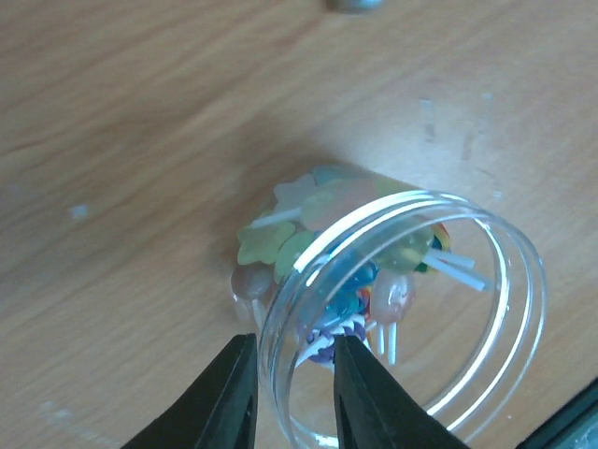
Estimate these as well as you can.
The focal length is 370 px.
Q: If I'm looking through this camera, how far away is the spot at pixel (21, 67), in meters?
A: 0.094 m
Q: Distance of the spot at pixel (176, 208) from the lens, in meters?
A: 0.122 m
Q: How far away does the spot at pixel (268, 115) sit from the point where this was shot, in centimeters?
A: 12.3 cm
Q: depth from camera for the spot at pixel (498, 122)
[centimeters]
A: 16.3 cm
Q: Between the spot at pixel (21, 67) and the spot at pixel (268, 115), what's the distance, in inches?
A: 2.7 in
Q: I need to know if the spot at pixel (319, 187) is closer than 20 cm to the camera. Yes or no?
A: Yes
